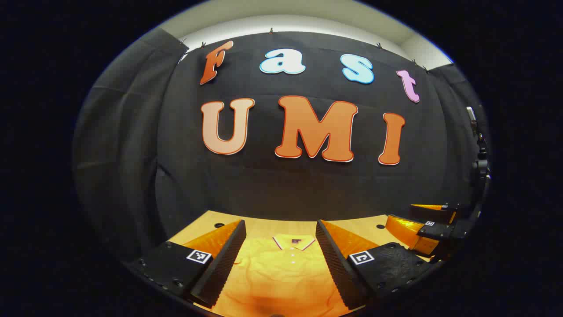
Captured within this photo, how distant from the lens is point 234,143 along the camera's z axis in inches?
26.25

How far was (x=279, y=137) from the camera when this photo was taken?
2.124 feet

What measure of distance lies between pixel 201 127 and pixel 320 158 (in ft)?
2.265

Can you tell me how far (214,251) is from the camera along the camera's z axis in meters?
0.077

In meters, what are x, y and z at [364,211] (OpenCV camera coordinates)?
(0.491, 0.333, 0.676)

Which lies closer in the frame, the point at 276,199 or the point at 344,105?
the point at 344,105

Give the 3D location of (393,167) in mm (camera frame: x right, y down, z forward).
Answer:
(641, 40, 614)

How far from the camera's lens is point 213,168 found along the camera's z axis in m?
0.700

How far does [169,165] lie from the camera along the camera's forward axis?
626 mm

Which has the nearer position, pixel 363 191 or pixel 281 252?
pixel 281 252

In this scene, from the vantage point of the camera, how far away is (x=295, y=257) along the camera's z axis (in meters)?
0.407

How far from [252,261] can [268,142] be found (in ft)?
1.891

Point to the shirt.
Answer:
(281, 273)

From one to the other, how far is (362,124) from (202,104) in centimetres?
86.7

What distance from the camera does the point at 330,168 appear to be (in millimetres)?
651

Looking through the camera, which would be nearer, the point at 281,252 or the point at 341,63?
the point at 281,252

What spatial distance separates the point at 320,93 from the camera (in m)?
0.586

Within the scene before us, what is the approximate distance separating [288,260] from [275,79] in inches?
35.34
